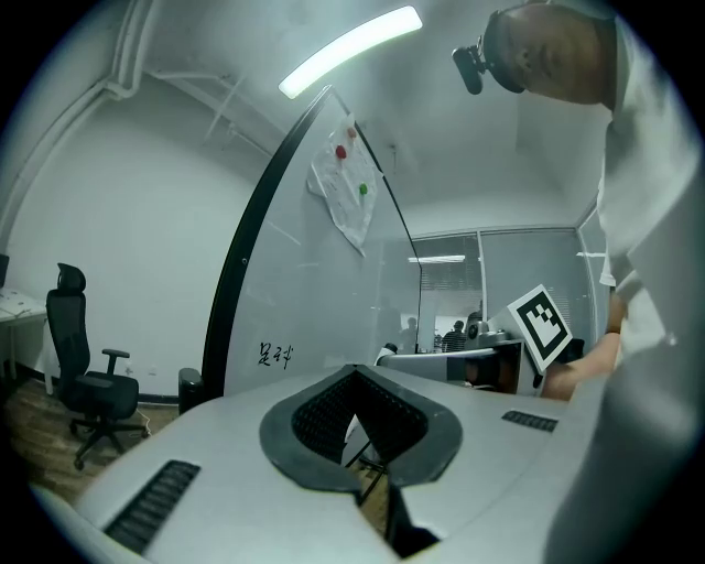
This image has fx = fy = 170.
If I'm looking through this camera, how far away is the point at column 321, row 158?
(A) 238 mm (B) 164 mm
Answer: (A) 238 mm
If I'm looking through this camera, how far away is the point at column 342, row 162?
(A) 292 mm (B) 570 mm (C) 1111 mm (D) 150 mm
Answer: (A) 292 mm
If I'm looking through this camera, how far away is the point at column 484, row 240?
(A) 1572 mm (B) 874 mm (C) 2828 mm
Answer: (A) 1572 mm
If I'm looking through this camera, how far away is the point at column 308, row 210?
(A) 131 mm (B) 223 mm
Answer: (B) 223 mm
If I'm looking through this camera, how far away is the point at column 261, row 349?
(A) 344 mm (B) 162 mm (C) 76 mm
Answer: (B) 162 mm
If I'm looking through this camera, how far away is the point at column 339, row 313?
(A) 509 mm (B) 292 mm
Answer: (B) 292 mm
